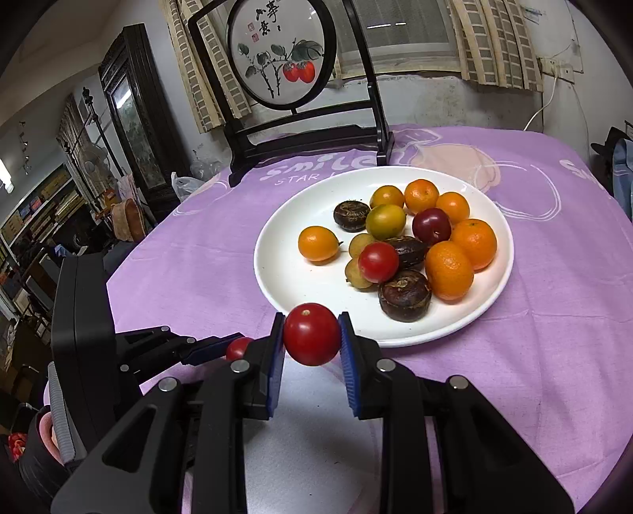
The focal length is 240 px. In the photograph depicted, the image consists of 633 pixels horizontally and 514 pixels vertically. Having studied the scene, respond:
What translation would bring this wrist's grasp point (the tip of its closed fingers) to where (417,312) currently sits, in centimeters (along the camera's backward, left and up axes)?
(-3.1, -7.4, -0.2)

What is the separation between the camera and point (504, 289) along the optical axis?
0.529ft

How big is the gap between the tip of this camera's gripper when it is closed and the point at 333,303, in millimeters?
77

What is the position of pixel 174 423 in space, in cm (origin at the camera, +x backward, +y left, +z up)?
(-5.0, 4.0, -4.8)

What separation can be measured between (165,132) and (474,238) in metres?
1.661

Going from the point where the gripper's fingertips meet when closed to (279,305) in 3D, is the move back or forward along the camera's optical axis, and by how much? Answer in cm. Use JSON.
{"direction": "forward", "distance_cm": 5.0}

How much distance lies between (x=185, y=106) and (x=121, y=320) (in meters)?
1.464

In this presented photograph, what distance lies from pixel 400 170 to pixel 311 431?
0.310 m

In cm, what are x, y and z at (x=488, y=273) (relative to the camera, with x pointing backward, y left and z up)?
(-16.8, -14.8, -1.2)

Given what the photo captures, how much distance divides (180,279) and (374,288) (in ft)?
0.849

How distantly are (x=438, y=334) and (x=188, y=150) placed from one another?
177.2 centimetres

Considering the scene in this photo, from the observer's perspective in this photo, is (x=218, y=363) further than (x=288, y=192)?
No

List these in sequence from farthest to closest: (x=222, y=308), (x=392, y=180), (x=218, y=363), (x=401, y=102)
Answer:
(x=401, y=102) → (x=392, y=180) → (x=222, y=308) → (x=218, y=363)

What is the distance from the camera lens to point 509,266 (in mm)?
142

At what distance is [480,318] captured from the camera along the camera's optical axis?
15.4 centimetres

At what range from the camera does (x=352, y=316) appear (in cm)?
19.0

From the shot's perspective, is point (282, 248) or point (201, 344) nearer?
point (201, 344)

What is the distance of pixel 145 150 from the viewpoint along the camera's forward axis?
4.098 feet

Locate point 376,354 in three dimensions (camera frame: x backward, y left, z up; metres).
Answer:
(-0.086, -0.024, -0.037)

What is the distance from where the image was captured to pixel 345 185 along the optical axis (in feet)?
1.042

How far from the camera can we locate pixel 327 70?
313 millimetres

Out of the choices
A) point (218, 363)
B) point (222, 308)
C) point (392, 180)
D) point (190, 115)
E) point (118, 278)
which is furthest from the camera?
point (190, 115)

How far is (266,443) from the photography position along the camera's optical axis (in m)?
0.135

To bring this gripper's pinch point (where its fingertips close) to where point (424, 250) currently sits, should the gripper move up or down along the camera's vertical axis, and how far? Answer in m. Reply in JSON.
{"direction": "up", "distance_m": 0.043}

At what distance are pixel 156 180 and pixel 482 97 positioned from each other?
6.479 feet

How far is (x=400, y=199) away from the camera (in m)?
0.244

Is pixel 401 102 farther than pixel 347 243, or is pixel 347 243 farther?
pixel 401 102
